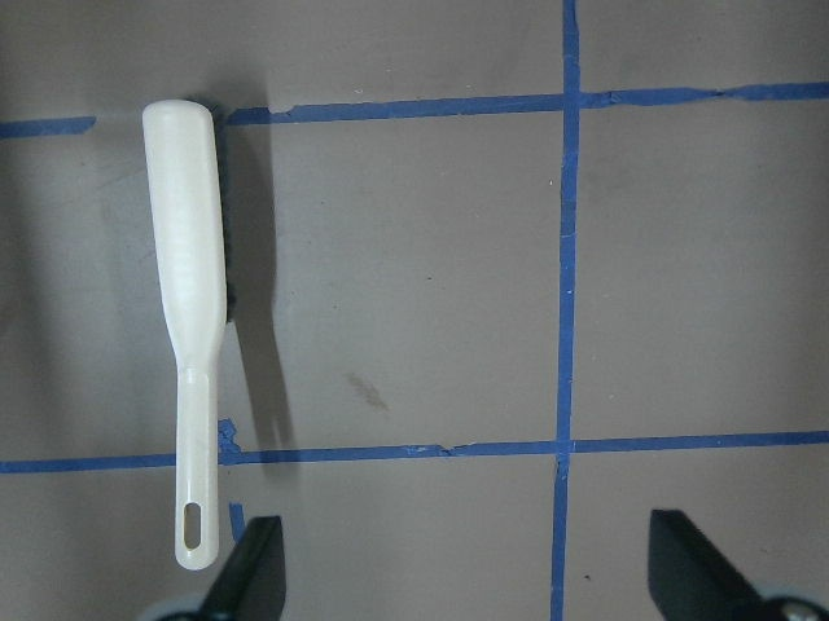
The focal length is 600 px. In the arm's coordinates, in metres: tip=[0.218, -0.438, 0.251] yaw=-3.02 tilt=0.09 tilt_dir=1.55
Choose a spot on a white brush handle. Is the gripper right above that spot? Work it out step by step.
White brush handle: pixel (179, 142)
Spot straight below the gripper: (439, 320)
Offset right in the image ≈ -0.144 m
Offset up in the image ≈ 0.116 m
Image right, in the arm's axes = (cos(yaw), sin(yaw)) = (cos(-3.02), sin(-3.02)) = (-0.993, -0.121)
Image up, in the arm's axes = (-sin(yaw), cos(yaw)) = (0.121, -0.993)
Move = offset right × image right + offset up × image up = -0.144 × (-0.993, -0.121) + 0.116 × (0.121, -0.993) = (0.157, -0.098) m
Target = tip + move = (0.218, -0.438) + (0.157, -0.098) = (0.375, -0.536) m
Distance to move = √(0.157² + (-0.098)²) = 0.185 m
Lined up (within 0.02 m)? 0.185 ≥ 0.02, so no
